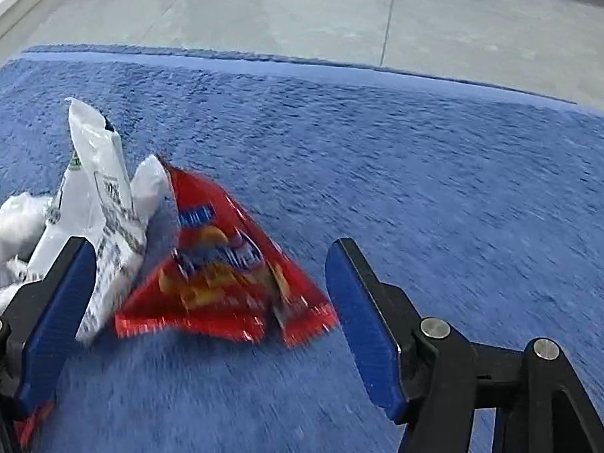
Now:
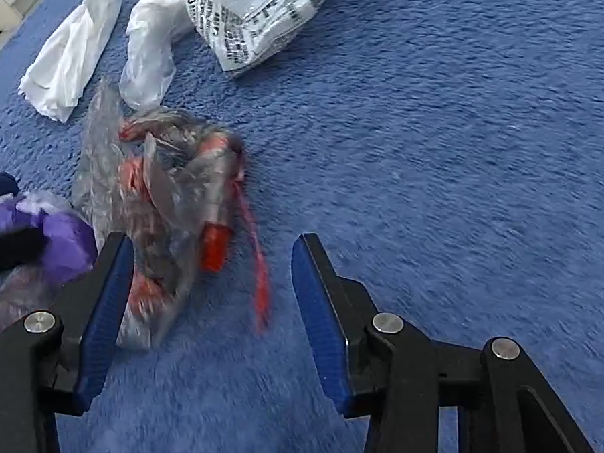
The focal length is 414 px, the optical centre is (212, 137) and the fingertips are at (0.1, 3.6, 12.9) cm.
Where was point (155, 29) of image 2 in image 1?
out of view
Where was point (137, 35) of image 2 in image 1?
out of view
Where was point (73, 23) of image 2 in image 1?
out of view
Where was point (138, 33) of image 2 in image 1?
out of view
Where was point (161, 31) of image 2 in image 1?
[5, 253]
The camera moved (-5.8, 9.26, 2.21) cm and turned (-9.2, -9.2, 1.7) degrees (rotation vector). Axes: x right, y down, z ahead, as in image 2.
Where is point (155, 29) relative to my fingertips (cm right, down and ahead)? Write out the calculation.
In image 1: out of view, so can't triangulate
Depth by eye: about 21.4 cm
Right of the camera: about -3.0 cm
Down from the camera: about -5.8 cm
From the fingertips = (right, down, depth) - fingertips = (-3.0, -5.8, 21.4) - (0.1, 3.6, 12.9) = (-3.1, -9.4, 8.5) cm
Between the fingers? no
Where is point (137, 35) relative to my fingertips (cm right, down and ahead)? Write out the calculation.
In image 1: out of view, so can't triangulate
Depth by eye: about 21.0 cm
Right of the camera: about -3.9 cm
Down from the camera: about -5.4 cm
From the fingertips = (right, down, depth) - fingertips = (-3.9, -5.4, 21.0) - (0.1, 3.6, 12.9) = (-4.0, -9.0, 8.1) cm
Between the fingers? no
